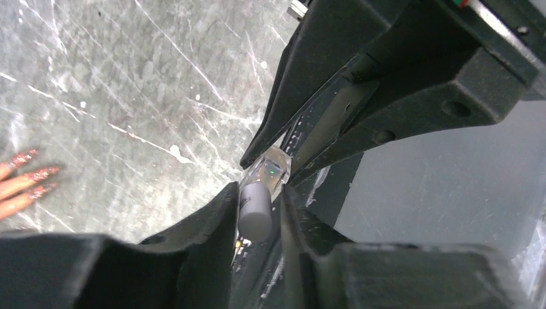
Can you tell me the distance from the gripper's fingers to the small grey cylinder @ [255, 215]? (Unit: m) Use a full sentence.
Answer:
The small grey cylinder @ [255, 215] is located 0.032 m from the end effector's fingertips.
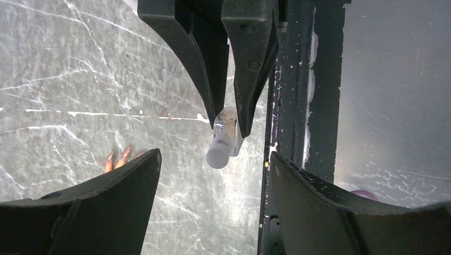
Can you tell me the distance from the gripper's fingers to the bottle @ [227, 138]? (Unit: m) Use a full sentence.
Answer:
The bottle @ [227, 138] is located 0.027 m from the end effector's fingertips.
